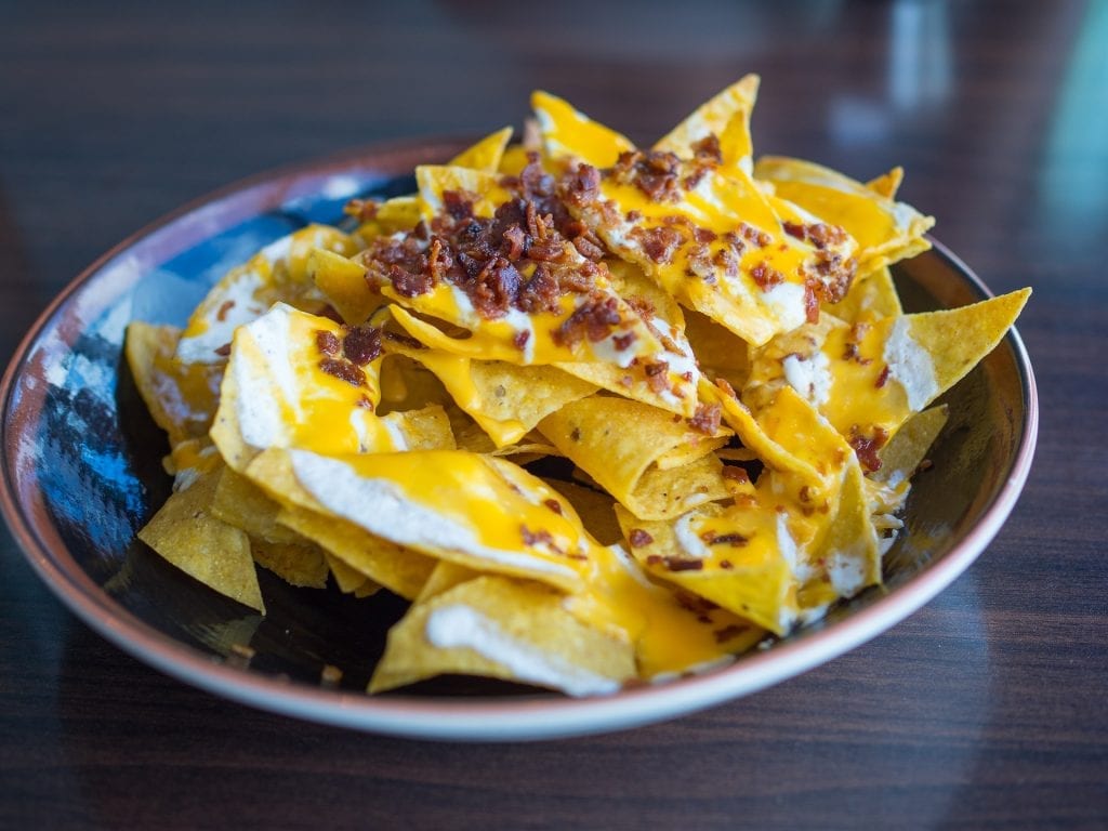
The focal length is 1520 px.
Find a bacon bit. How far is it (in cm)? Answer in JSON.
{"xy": [589, 322], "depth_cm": 35.7}
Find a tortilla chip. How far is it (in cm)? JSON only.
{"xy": [502, 641], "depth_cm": 31.6}
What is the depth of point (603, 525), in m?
0.37
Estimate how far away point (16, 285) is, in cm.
50.5
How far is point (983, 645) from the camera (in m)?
0.36
